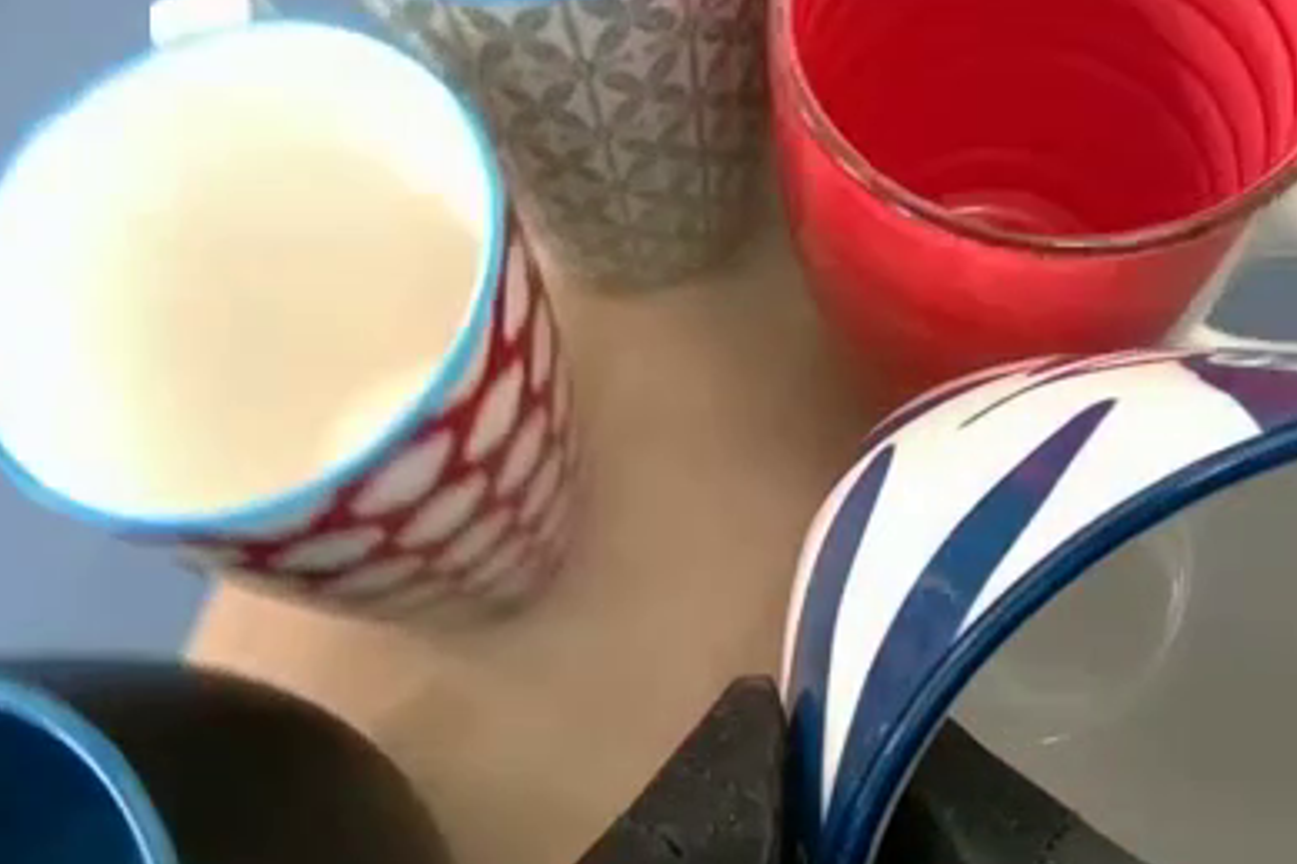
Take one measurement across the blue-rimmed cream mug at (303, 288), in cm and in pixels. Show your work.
Physical span ≈ 8.0 cm
Endpoints: (206, 561), (390, 45)
Span in the image = √((390 − 206)² + (561 − 45)²) = 548 px
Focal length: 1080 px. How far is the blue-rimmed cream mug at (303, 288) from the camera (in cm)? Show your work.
Distance = focal length × physical span ÷ span in the image = 1080 × 8.0 ÷ 548 = 15.8 cm
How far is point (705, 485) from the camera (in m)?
0.258
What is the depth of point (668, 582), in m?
0.252
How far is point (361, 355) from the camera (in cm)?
17.4
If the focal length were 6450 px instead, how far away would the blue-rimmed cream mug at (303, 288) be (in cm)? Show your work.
Distance = focal length × physical span ÷ span in the image = 6450 × 8.0 ÷ 548 = 94.2 cm
